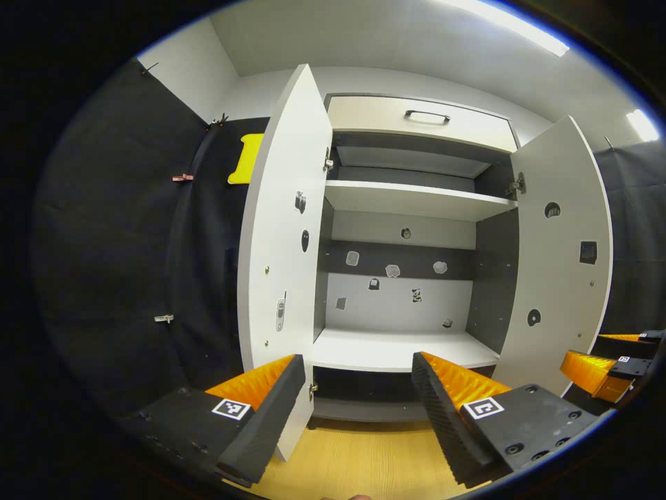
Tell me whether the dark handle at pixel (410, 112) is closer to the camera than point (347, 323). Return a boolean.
true

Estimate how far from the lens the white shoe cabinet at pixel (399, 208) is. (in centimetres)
approximately 57.0 centimetres

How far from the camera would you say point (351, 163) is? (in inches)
approximately 24.5 inches

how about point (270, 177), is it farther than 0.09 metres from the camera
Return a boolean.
true

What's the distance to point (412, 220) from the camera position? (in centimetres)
approximately 63.9 centimetres

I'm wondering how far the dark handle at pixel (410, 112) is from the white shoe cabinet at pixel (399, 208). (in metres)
approximately 0.290 metres

